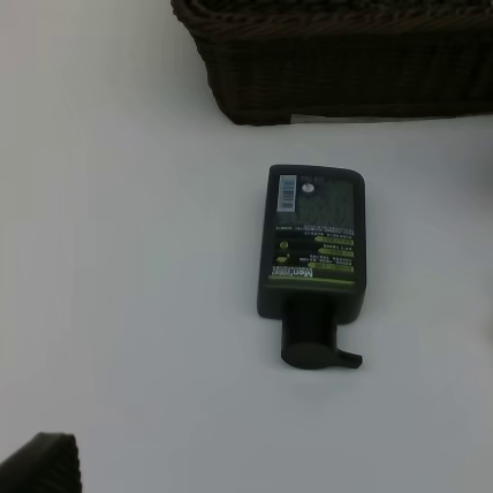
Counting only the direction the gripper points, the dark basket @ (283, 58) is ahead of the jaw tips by thirty-nine centimetres.
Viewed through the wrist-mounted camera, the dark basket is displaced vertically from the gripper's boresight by three centimetres up.
